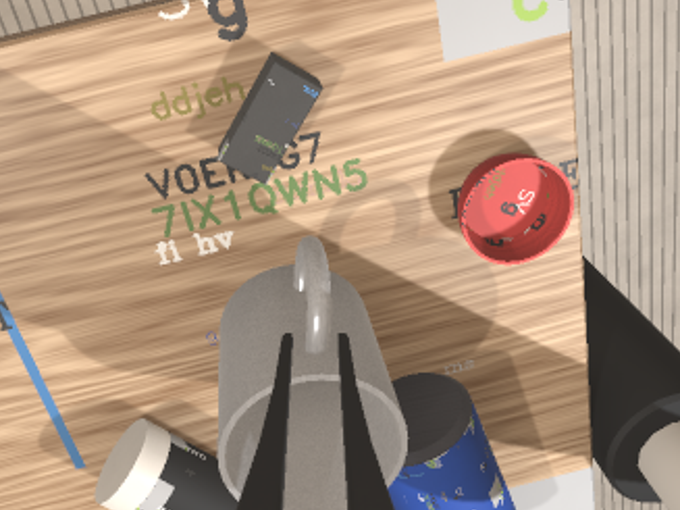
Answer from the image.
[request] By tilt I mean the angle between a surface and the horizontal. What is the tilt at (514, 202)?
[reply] About 0 deg.
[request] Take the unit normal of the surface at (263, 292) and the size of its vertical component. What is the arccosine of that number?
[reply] About 90 deg.
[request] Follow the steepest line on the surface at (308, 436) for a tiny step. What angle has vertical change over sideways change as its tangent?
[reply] About 90 deg.
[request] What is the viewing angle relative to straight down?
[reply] About 28 deg.
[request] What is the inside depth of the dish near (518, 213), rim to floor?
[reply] About 0.02 metres.
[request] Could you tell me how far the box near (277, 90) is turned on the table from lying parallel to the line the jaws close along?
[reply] About 59 deg.
